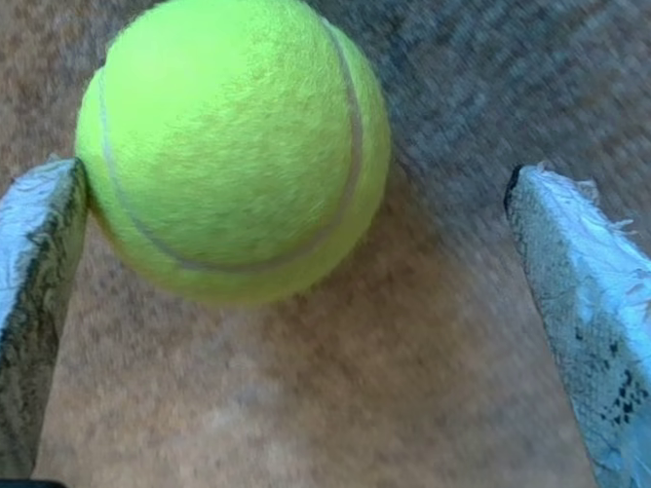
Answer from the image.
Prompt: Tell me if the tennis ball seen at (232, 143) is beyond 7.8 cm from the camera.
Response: yes

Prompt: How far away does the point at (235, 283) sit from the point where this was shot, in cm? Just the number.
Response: 12.5

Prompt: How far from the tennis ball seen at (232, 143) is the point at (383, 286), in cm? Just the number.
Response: 9.1

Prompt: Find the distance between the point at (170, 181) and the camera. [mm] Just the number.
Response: 109

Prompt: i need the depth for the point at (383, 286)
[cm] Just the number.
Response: 18.5

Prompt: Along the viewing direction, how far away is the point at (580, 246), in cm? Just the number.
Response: 11.0

